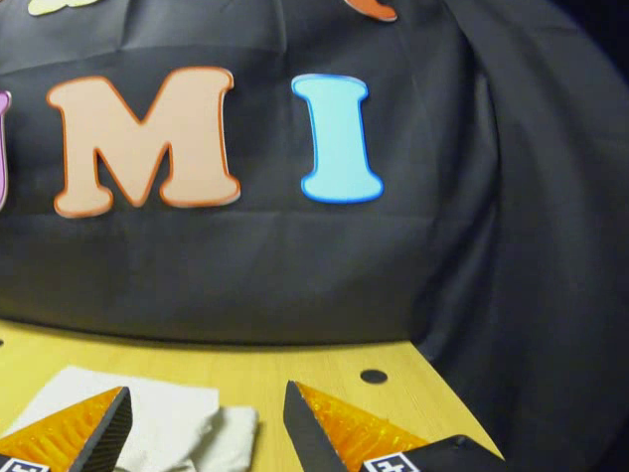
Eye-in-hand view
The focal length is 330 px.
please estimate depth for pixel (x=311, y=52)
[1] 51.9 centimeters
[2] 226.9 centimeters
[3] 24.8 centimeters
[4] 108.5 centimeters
1
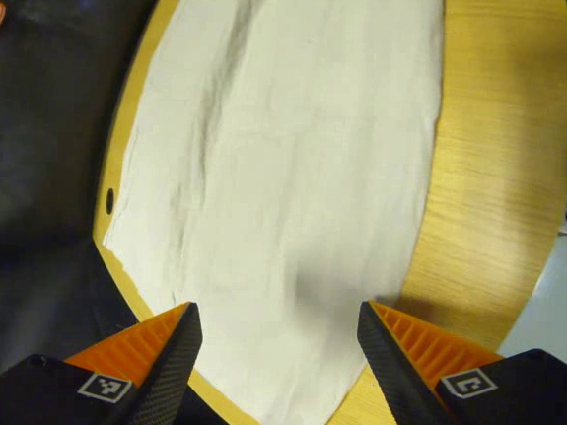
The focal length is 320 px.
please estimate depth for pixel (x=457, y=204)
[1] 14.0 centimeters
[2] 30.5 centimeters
1
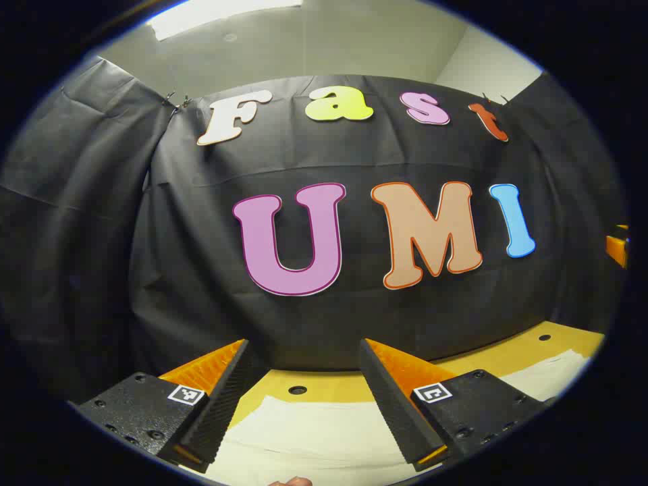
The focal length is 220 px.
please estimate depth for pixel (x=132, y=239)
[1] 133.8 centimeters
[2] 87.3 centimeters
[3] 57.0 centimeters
3
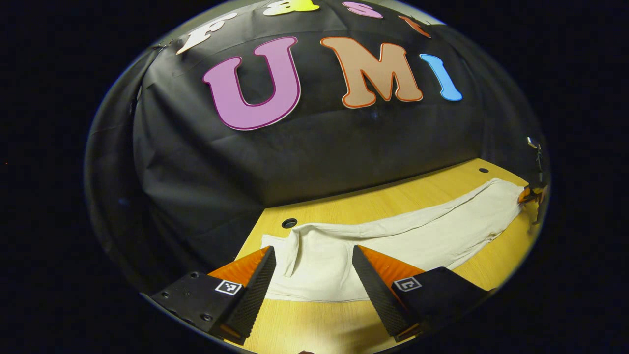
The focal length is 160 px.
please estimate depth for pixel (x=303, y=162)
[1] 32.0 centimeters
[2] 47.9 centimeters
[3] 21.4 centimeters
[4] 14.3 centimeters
2
